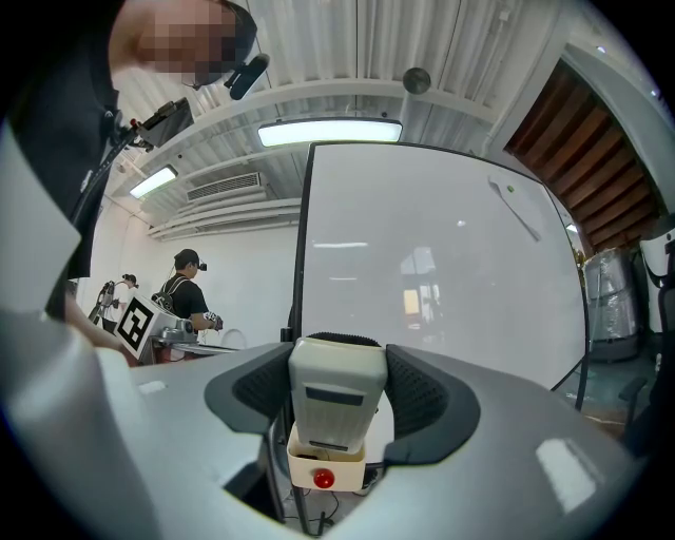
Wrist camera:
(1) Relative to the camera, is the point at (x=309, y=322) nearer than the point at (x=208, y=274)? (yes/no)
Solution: Yes.
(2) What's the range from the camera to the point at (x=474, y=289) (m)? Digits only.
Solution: 0.306
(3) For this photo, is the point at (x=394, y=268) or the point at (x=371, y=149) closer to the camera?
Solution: point at (x=394, y=268)
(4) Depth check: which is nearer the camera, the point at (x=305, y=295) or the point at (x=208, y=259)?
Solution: point at (x=305, y=295)
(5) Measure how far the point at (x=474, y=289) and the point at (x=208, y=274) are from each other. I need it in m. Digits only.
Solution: 3.168
